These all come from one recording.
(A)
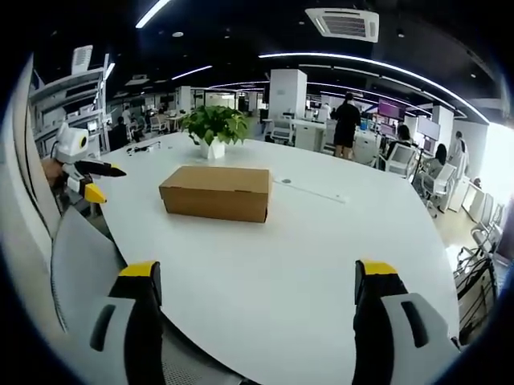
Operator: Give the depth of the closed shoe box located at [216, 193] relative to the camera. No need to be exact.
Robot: 404 millimeters
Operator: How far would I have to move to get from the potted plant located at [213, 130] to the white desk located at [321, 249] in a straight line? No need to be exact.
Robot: 710 millimeters
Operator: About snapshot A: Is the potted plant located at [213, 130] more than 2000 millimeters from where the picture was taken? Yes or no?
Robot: no
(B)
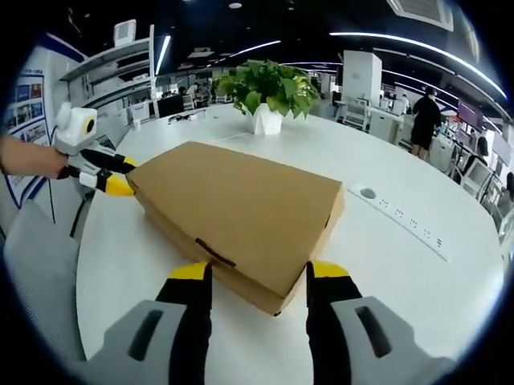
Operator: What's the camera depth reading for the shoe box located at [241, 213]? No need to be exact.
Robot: 143 millimeters
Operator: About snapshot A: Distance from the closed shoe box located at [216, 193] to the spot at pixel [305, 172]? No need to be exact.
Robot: 500 millimeters
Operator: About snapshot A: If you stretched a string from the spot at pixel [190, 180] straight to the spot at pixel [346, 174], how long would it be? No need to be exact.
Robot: 733 millimeters
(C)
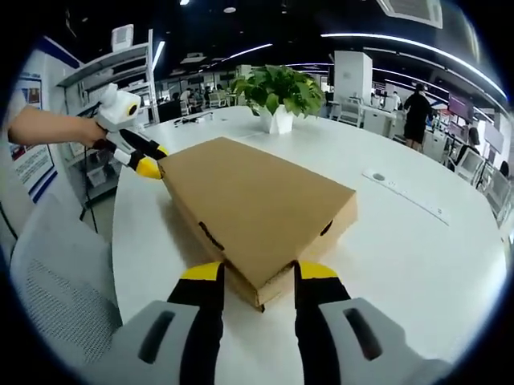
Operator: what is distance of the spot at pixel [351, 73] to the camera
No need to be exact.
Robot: 3657 millimeters
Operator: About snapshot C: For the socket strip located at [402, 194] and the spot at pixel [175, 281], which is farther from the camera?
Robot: the socket strip located at [402, 194]
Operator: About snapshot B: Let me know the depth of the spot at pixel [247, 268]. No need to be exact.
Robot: 101 millimeters
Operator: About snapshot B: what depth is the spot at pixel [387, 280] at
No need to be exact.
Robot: 156 millimeters
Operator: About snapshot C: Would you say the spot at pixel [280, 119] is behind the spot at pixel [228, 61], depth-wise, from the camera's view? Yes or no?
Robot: no
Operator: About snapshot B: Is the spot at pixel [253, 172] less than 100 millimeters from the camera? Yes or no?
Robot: no
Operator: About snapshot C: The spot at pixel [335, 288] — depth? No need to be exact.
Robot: 71 millimeters
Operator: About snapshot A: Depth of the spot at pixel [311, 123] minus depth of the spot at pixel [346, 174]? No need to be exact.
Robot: 2393 millimeters
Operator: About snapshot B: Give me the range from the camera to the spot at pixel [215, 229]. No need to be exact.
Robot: 128 millimeters
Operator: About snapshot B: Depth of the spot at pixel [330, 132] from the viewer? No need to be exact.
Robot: 693 millimeters
